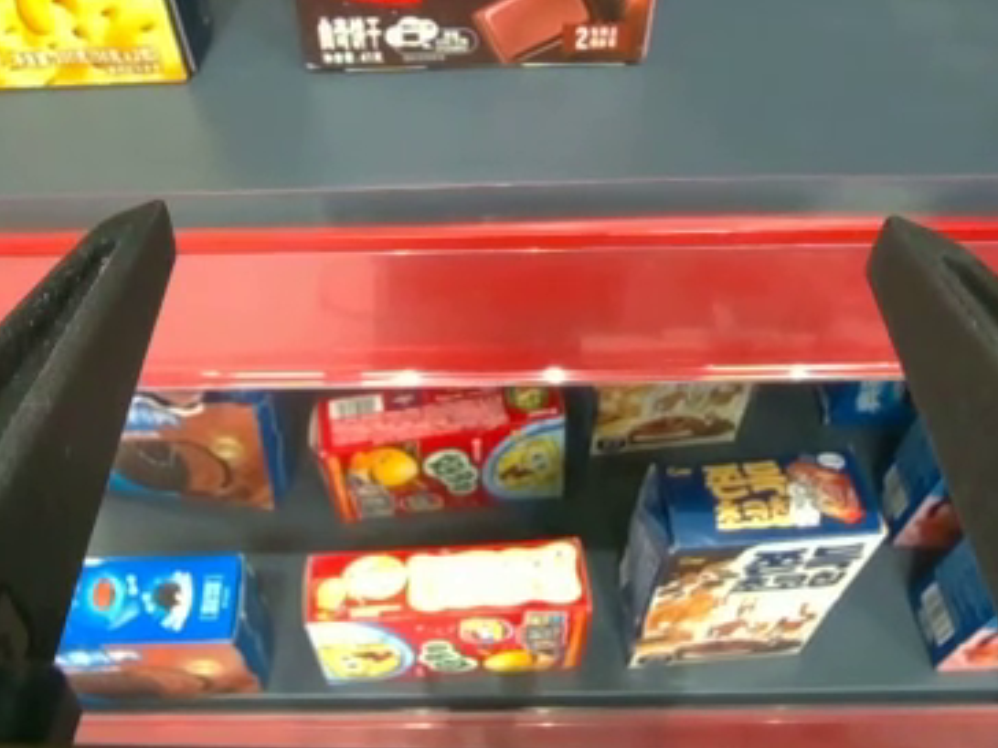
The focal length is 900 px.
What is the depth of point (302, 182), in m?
0.212
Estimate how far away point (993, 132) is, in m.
0.219
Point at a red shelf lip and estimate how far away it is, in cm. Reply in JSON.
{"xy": [653, 297], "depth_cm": 20.8}
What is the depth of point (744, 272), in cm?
20.7
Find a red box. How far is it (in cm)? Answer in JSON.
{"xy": [464, 609], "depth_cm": 48.5}
